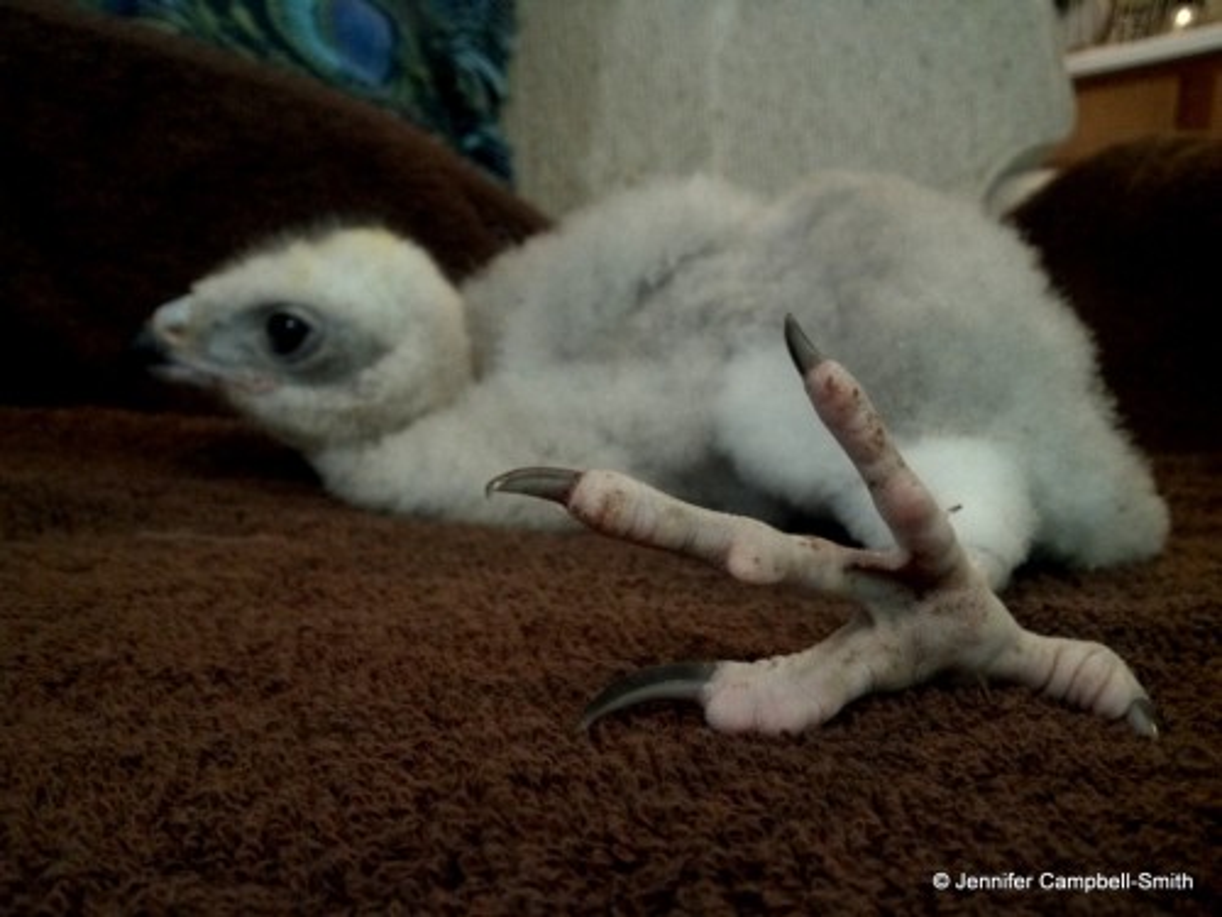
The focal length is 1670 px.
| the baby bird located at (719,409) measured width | 94 millimeters |
